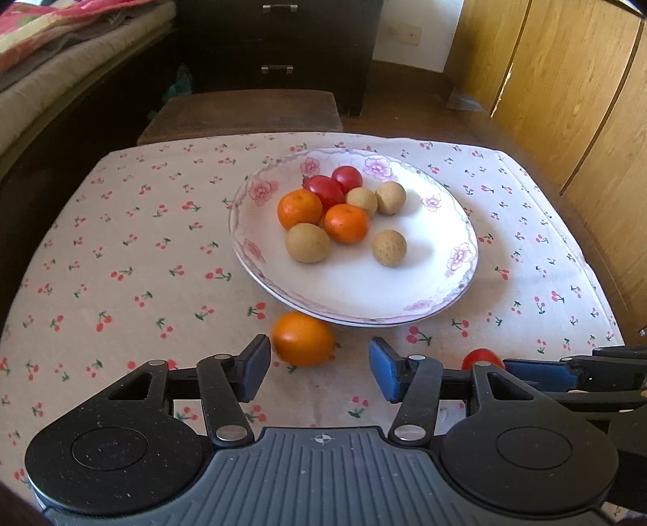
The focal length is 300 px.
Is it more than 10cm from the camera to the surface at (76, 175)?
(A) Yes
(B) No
(A)
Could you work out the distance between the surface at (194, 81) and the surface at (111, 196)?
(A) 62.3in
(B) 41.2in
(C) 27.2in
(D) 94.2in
(C)
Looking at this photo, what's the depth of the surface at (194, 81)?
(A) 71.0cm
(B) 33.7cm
(A)
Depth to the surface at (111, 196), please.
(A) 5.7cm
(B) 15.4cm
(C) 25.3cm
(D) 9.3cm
(C)
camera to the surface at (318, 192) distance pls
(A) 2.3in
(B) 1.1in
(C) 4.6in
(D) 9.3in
(D)
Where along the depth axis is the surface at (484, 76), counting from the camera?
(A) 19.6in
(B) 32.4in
(B)
